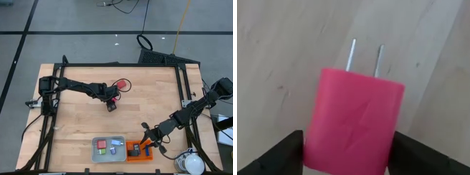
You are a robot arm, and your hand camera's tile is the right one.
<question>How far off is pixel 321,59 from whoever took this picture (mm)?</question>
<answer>about 116 mm</answer>
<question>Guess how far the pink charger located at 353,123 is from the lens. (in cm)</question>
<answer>about 8.7 cm</answer>
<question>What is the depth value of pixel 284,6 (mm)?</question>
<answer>about 116 mm</answer>
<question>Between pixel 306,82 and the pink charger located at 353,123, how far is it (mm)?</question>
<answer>about 40 mm</answer>
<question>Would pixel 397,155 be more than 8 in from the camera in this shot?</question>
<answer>no</answer>
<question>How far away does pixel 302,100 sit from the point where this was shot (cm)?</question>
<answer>about 11.4 cm</answer>
